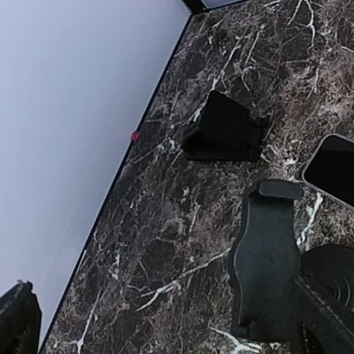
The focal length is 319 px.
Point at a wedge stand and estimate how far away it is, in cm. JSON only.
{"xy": [224, 131], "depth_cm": 41.8}
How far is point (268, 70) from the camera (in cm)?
50.1
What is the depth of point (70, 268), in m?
0.56
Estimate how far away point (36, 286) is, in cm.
50.8
